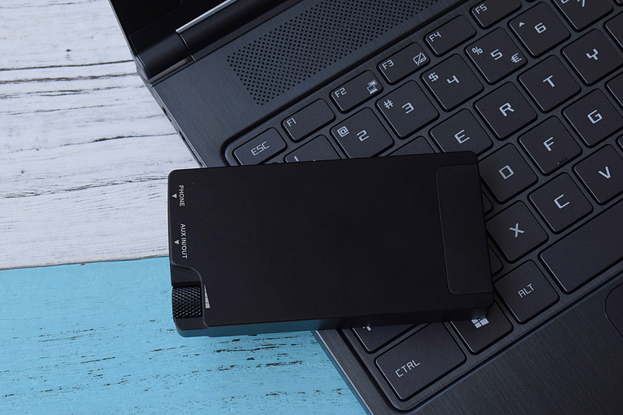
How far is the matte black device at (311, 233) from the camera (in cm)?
47.2
